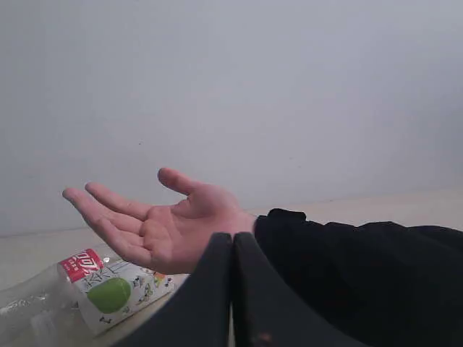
To move the bottle at (85, 293) off the picture by the shortest route, should it be slid left or right?
A: right B: left
B
In the camera's view, which direction should the gripper travel to reach the bottle at (85, 293), right or left?
A: right B: left
B
